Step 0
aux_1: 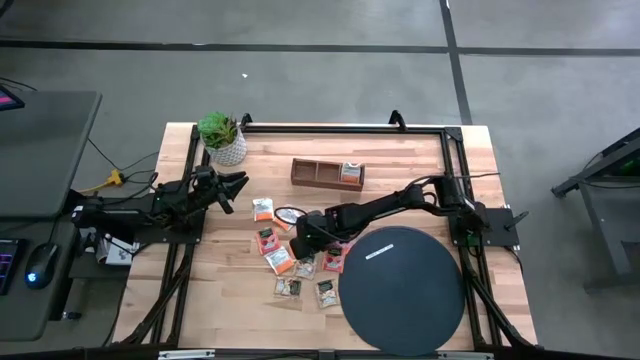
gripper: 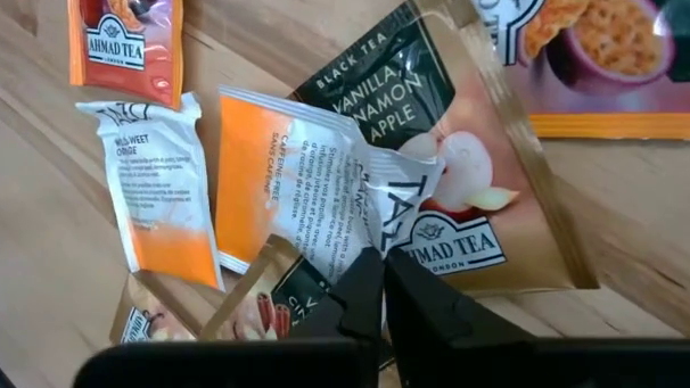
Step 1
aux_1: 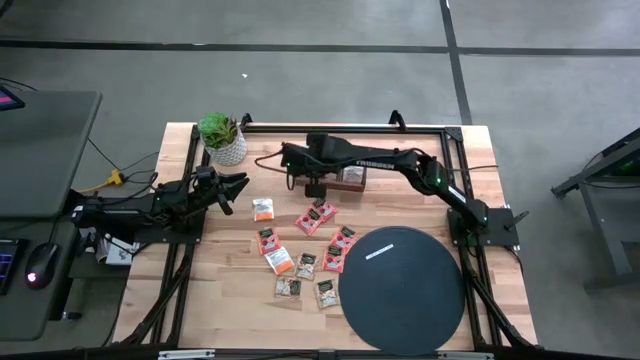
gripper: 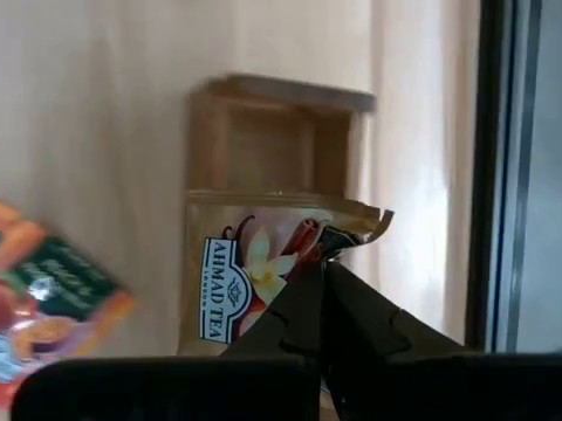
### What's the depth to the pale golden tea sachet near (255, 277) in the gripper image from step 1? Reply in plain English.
Close to 11.6 centimeters.

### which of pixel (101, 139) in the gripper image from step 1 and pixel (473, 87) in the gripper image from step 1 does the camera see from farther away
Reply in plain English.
That would be pixel (473, 87) in the gripper image from step 1.

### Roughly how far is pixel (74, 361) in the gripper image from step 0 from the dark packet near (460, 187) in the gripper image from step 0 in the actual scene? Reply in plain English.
My estimate is 22.1 centimeters.

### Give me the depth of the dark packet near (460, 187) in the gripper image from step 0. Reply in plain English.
About 9.3 centimeters from the camera.

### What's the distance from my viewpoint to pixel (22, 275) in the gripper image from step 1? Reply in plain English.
Roughly 18.2 centimeters.

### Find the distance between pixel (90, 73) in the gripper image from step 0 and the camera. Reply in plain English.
Depth: 13.6 centimeters.

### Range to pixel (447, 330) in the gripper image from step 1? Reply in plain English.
Pixel (447, 330) in the gripper image from step 1 sits about 30.5 centimeters away.

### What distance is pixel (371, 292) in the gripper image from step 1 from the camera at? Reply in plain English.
About 8.3 centimeters from the camera.

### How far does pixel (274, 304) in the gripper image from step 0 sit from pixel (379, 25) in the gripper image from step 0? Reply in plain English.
Somewhere around 9.1 centimeters.

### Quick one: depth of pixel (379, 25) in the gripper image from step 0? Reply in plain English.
Around 9.2 centimeters.

